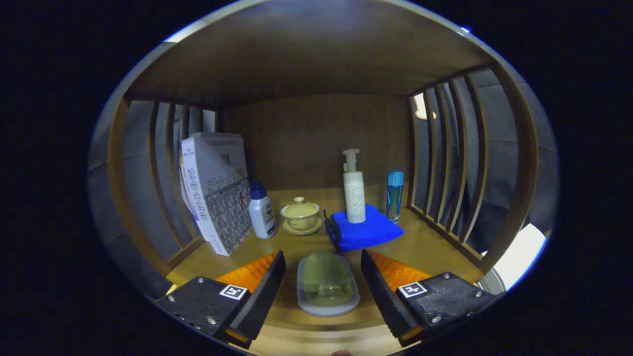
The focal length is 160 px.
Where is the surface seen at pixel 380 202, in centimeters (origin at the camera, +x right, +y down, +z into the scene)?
(16.5, 5.8, 42.6)

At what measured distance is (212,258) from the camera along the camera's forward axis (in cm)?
22.8

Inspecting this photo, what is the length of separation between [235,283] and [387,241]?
278 millimetres

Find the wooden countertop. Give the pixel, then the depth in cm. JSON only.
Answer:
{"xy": [435, 237], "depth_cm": 25.4}

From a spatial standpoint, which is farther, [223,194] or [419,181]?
[419,181]

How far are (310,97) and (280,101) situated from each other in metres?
0.08

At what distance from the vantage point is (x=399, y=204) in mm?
329

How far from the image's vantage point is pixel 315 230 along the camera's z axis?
0.32m

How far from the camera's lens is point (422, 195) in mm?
358

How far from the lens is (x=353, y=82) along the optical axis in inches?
10.87

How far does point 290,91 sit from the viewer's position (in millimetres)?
317

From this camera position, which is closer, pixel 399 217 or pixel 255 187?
pixel 255 187

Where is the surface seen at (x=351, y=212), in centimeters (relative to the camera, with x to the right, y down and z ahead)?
(6.7, 7.0, 34.1)

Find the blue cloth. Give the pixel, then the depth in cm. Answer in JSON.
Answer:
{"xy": [369, 230], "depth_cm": 29.7}

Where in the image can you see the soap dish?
[328, 284]

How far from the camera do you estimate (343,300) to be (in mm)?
130

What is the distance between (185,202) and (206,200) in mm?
102

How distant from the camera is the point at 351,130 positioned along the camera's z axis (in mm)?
377

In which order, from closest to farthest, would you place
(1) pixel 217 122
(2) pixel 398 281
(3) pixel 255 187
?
(2) pixel 398 281, (3) pixel 255 187, (1) pixel 217 122

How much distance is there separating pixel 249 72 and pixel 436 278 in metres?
0.36
